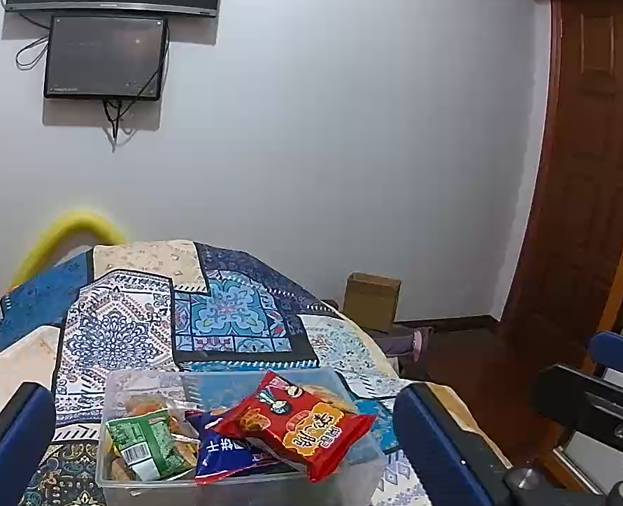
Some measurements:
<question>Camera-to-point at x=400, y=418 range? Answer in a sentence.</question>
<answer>The camera's distance to the point at x=400, y=418 comes out to 11 cm.</answer>
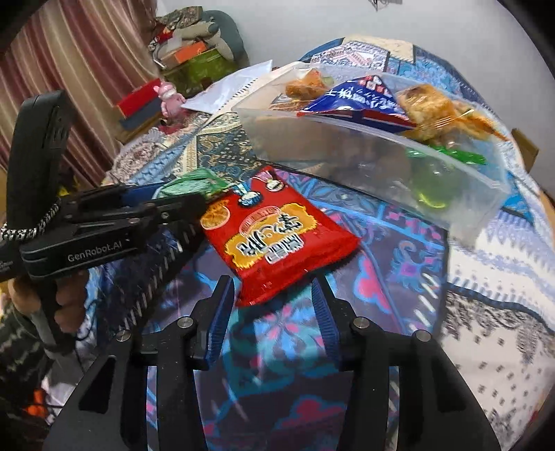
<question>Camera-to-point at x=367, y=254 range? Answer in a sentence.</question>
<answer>The camera's distance to the point at x=367, y=254 comes out to 14 cm.</answer>
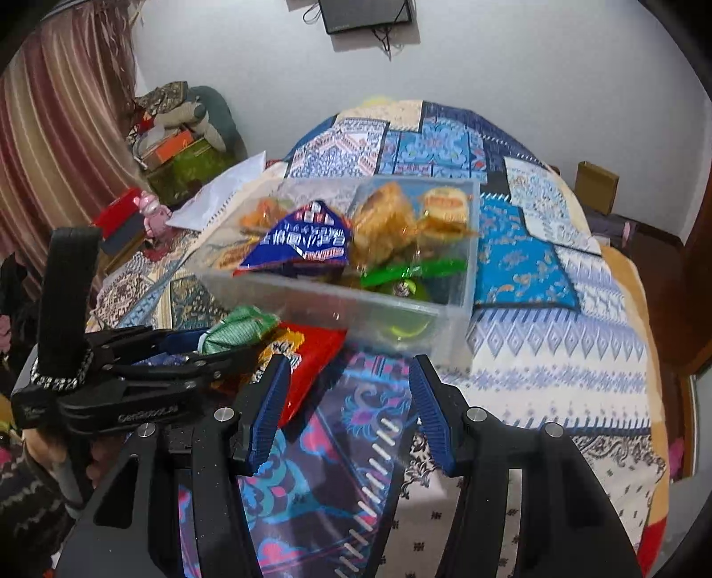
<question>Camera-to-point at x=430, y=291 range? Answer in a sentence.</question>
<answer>The camera's distance to the point at x=430, y=291 comes out to 20 cm.</answer>
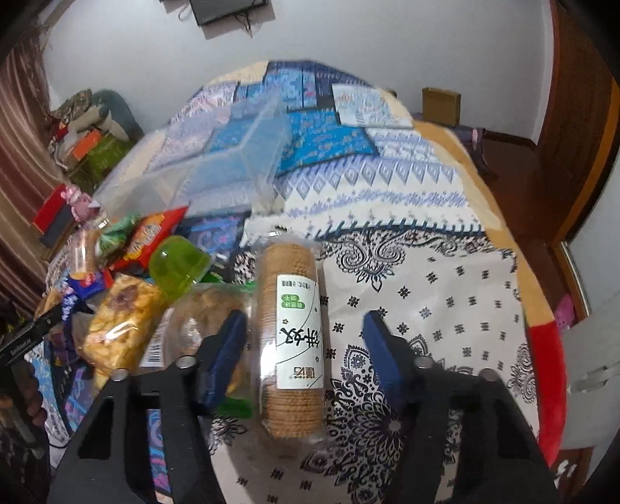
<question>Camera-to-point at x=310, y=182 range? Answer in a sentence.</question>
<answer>The camera's distance to the point at x=310, y=182 comes out to 24 cm.</answer>
